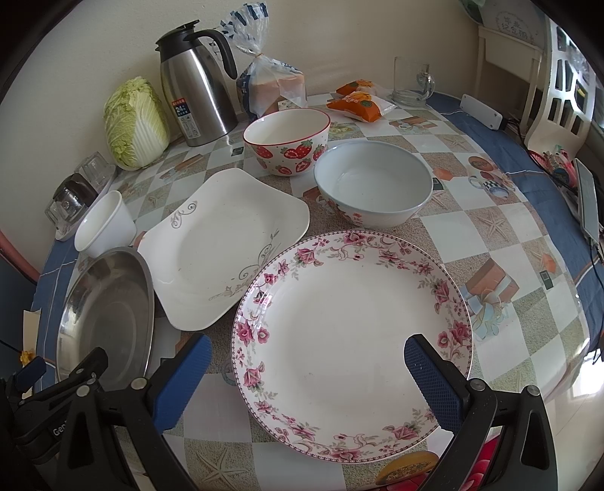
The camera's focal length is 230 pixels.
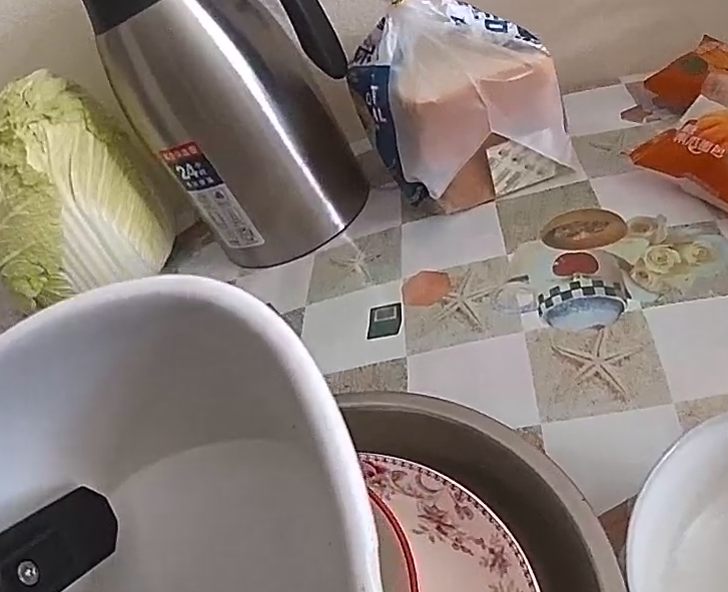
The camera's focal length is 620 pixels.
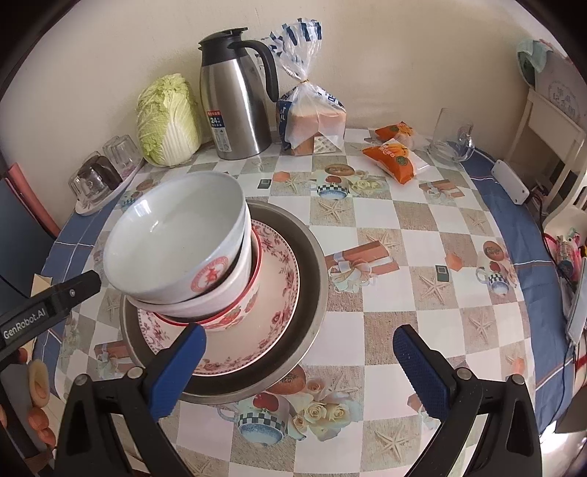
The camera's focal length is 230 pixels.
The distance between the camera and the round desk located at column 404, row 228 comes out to 29.5 centimetres.
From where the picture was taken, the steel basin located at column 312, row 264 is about 21.3 centimetres away.
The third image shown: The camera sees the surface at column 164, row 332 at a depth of 19.3 centimetres.
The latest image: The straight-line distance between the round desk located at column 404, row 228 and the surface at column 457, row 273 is 10.2 centimetres.
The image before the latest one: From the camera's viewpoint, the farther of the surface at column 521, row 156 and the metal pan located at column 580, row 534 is the surface at column 521, row 156.
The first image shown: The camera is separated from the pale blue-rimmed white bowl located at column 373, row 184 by 23.4 centimetres.
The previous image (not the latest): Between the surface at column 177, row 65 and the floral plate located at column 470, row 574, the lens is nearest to the floral plate located at column 470, row 574.
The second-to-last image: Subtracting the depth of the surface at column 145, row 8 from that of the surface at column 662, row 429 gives -8.8 centimetres.
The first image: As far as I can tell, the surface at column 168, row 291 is 20.2 centimetres from the camera.
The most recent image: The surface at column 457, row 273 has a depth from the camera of 25.1 centimetres.
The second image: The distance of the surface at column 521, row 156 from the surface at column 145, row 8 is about 24.7 centimetres.
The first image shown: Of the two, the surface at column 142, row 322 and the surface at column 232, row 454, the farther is the surface at column 142, row 322.
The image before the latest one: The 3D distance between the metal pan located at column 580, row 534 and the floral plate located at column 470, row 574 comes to 4.6 centimetres.
